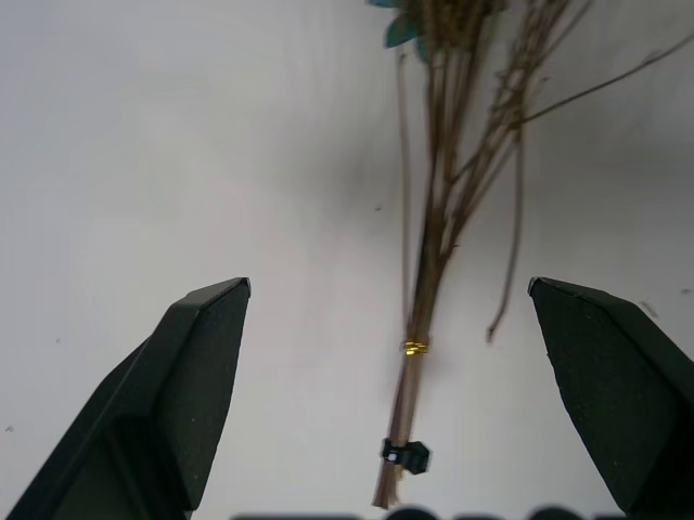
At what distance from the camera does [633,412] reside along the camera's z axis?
0.227ft

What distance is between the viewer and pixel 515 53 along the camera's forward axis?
0.513 ft

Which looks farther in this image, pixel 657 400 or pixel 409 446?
pixel 409 446

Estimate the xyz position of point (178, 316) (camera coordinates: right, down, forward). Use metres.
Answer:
(-0.030, 0.010, 0.075)

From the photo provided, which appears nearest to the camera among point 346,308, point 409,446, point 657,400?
point 657,400

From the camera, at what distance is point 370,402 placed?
0.18 m

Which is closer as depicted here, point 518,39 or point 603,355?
point 603,355

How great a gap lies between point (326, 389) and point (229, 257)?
72mm

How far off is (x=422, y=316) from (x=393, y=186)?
54 millimetres

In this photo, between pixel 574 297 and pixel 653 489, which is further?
pixel 574 297

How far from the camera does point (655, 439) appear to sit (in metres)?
0.07

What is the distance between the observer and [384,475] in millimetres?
155

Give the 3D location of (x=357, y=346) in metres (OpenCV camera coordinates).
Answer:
(0.004, 0.036, 0.184)

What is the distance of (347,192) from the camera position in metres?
0.18

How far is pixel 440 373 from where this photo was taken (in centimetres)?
17.4

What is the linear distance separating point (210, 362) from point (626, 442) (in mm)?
73

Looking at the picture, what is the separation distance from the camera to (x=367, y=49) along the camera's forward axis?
0.17m

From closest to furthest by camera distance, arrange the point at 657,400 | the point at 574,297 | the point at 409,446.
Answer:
the point at 657,400, the point at 574,297, the point at 409,446

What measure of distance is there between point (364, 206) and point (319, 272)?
1.35 inches

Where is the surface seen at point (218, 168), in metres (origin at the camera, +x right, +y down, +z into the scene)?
(-0.056, -0.041, 0.185)

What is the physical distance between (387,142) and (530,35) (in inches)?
2.53

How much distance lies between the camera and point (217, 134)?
0.18m
